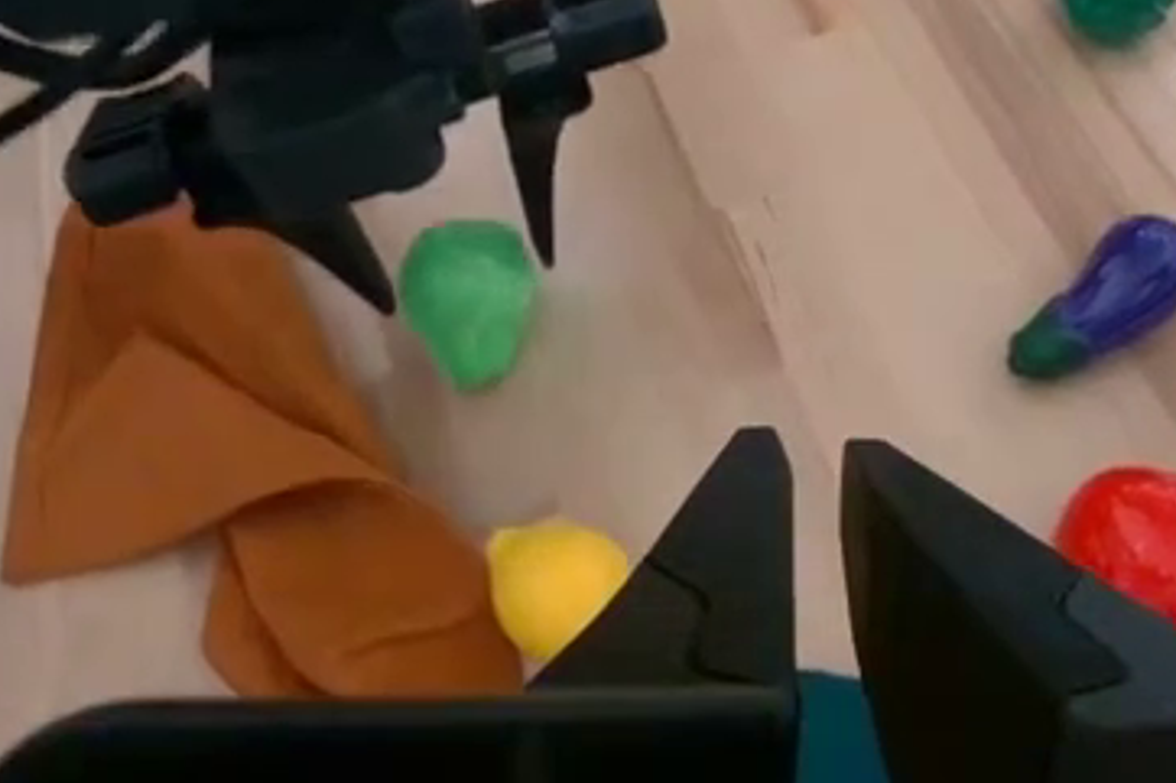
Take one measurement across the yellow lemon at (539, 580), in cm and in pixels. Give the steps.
Actual size: about 3.7 cm
Endpoints: (502, 618), (589, 531)
Apparent size = sqrt((589 - 502)^2 + (618 - 531)^2) = 123 px
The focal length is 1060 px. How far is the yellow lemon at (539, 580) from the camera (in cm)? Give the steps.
Depth = focal length * actual size / apparent size = 1060 * 3.7 / 123 = 31.9 cm
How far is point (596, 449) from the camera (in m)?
0.383
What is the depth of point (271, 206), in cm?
27.5
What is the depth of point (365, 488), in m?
0.354
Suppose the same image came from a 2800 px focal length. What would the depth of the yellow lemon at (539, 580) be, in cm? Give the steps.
Depth = focal length * actual size / apparent size = 2800 * 3.7 / 123 = 84.2 cm
